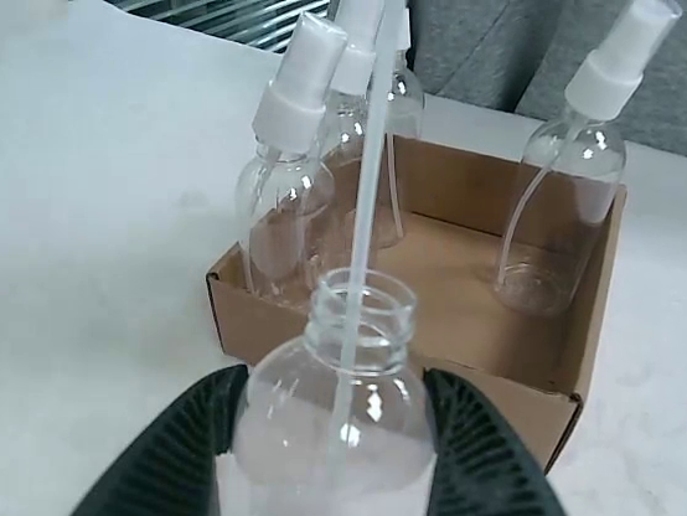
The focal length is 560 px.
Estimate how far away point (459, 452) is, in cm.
10.0
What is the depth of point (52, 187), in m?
0.375
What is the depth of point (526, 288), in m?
0.287
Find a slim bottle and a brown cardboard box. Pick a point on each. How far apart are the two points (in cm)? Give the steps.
Slim bottle: pixel (280, 439), depth: about 11.2 cm
Brown cardboard box: pixel (528, 362), depth: about 26.5 cm
Offset in the image plane: about 10.2 cm
Depth offset = 26.5 - 11.2 = 15.3 cm
Distance = sqrt(offset in the image plane^2 + depth offset^2) = sqrt(10.2^2 + 15.3^2) = 18.4 cm
